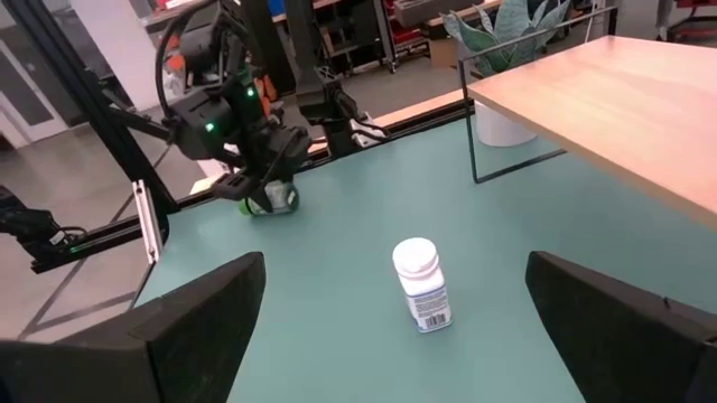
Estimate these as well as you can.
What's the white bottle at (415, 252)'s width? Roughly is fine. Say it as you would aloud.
four centimetres
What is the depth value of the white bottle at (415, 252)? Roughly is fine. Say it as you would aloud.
thirty-two centimetres
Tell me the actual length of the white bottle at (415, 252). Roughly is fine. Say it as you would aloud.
nine centimetres
